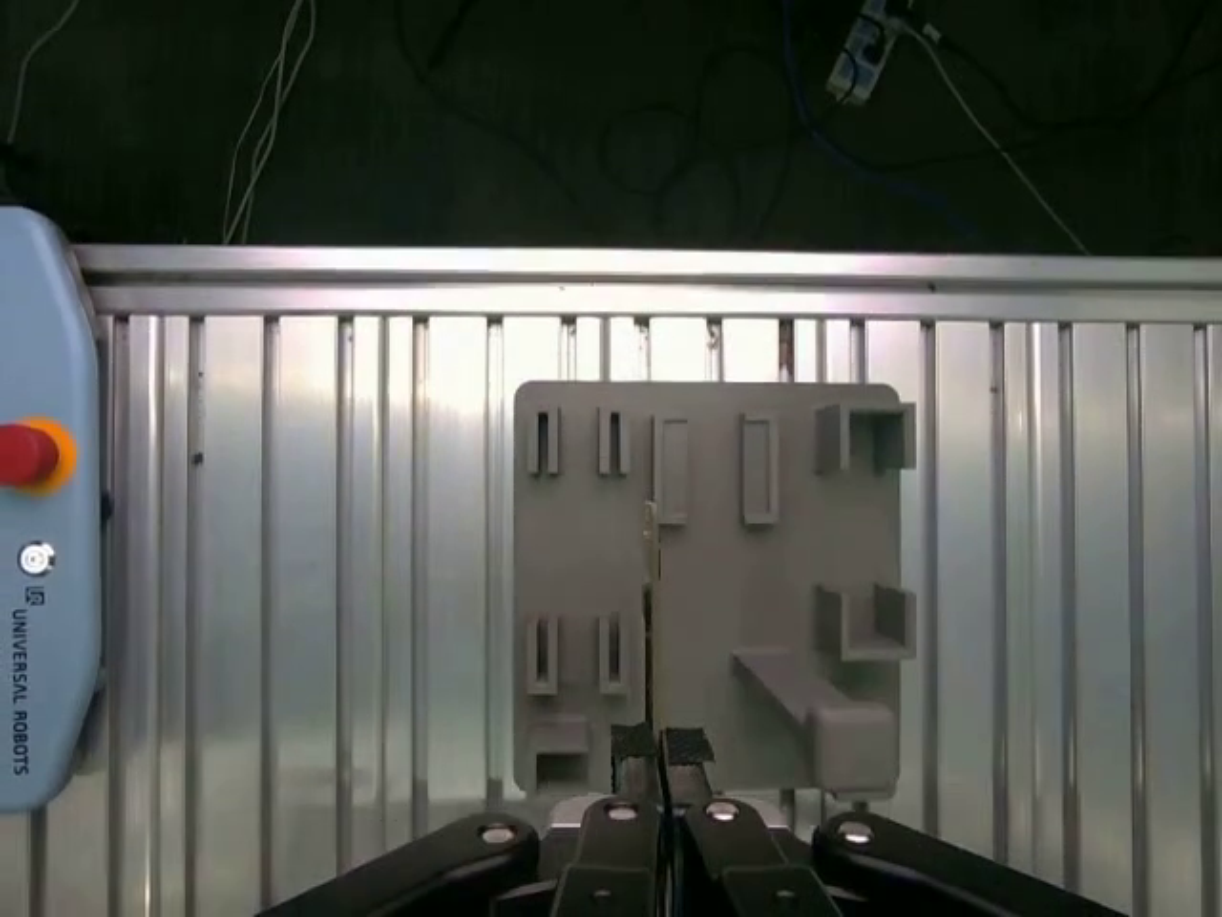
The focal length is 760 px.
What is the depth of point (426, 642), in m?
0.40
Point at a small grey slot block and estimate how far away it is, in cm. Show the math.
Location: (881, 434)
Endpoints: (816, 439), (913, 439)
Size in pixels = 913 − 816 = 97 px
True size ≈ 4.7 cm
Distance = focal length × true size ÷ size in pixels = 760 × 4.7 ÷ 97 = 36.8 cm
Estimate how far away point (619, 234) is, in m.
1.24
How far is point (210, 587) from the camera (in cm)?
39.9
